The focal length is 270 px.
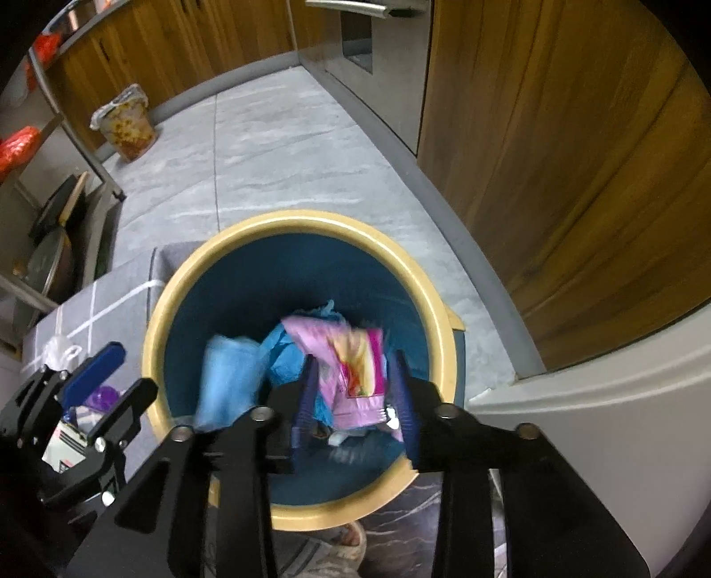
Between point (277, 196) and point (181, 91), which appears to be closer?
point (277, 196)

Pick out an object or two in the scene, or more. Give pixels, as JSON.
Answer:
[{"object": "mask", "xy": [227, 378]}, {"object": "pink snack wrapper", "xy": [351, 360]}]

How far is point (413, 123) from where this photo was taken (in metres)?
0.424

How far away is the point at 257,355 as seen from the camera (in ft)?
0.780

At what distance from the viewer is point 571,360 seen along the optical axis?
0.855ft

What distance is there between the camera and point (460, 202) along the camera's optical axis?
16.00 inches

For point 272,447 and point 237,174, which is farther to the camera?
point 237,174

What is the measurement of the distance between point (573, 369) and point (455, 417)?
252 millimetres

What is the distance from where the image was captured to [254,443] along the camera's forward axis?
6.3 cm

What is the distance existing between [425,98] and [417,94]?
20 millimetres

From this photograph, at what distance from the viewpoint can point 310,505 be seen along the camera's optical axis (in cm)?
15.0

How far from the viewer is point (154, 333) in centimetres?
19.4

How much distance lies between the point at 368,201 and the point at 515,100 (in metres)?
0.406

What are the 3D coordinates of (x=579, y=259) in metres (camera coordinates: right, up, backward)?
(0.234, 0.036, -0.215)

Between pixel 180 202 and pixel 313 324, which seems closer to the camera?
pixel 313 324

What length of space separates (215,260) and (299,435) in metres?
0.209

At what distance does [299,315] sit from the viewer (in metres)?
0.350

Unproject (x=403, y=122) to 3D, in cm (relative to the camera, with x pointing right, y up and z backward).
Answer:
(9.3, 33.6, -45.8)
